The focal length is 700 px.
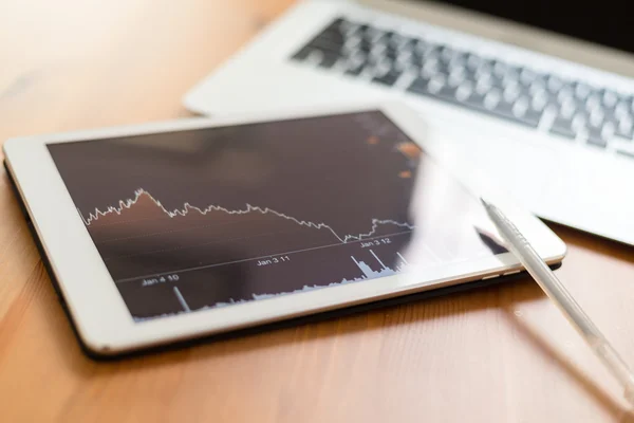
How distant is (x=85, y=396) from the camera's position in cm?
36

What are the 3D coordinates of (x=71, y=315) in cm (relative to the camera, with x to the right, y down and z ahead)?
(-13, 6, 38)

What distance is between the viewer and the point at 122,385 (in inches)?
14.4

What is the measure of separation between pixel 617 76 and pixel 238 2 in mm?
446

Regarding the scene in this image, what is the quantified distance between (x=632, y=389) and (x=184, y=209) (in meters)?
0.29

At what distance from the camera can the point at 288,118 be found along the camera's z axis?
0.58 metres

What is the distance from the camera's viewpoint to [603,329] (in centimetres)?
45

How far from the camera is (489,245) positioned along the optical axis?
0.48m

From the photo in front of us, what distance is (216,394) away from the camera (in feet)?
1.22

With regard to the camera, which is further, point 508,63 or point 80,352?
point 508,63

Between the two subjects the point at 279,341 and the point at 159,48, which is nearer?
the point at 279,341

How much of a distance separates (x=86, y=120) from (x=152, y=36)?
19 centimetres

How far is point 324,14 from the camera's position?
31.0 inches

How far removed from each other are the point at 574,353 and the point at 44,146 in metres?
0.38

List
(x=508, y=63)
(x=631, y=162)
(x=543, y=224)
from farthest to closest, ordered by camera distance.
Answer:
(x=508, y=63), (x=631, y=162), (x=543, y=224)

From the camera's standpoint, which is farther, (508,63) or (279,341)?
(508,63)

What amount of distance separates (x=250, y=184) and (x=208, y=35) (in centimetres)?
33

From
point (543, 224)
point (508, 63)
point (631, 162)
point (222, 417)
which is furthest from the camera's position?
point (508, 63)

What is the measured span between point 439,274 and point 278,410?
14cm

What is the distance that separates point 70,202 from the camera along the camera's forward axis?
442 millimetres

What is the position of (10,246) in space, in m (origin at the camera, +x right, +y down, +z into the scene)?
(-0.20, 0.02, 0.44)

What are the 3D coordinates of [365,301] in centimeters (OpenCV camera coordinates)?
(3, 5, 42)

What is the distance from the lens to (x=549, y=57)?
2.43 ft
